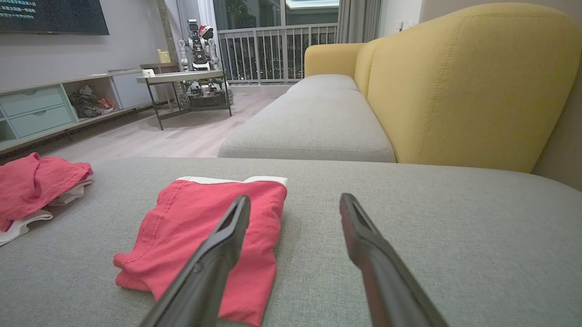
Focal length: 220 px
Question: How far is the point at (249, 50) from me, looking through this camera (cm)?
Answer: Around 333.3 cm.

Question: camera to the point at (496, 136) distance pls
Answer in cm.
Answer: Depth: 46.3 cm.

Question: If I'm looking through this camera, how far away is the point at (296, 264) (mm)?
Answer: Depth: 234 mm.

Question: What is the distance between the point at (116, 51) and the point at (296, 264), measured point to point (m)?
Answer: Somewhere around 2.992 m.

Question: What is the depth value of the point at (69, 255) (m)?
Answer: About 0.259 m from the camera.

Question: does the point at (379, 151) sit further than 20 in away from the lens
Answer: yep

